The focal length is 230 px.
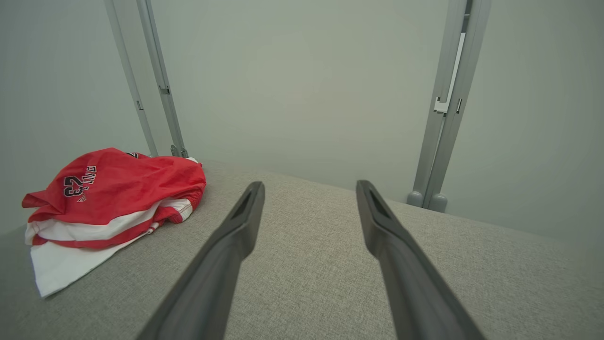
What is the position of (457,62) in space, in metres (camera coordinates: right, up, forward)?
(0.317, 0.219, 0.465)

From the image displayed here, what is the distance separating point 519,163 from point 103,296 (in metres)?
0.728

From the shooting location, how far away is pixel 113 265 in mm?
248

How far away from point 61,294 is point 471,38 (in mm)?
725

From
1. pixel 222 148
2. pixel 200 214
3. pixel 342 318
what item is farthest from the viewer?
pixel 222 148

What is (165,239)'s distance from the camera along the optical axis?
28.4 cm

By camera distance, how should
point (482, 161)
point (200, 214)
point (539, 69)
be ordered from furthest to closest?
point (482, 161) > point (539, 69) > point (200, 214)

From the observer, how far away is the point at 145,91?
0.766 meters

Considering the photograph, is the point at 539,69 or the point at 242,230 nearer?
the point at 242,230

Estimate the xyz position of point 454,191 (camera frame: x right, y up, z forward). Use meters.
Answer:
(0.376, -0.054, 0.565)

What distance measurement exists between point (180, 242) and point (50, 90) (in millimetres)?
626

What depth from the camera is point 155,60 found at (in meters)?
0.772

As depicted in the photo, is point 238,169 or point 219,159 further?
point 219,159

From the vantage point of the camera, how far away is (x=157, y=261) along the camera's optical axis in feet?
0.831

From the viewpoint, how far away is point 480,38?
0.435m

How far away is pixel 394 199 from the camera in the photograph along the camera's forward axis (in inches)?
24.99

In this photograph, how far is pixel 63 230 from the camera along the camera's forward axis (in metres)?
0.283

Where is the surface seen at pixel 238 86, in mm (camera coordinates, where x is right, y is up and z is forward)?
(-193, 249, 698)

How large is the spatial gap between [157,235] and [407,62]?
0.562 m

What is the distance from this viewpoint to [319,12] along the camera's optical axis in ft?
1.742

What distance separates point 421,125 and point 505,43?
0.209m

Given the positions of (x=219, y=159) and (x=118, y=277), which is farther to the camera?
(x=219, y=159)

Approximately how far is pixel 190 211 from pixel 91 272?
12.2 centimetres
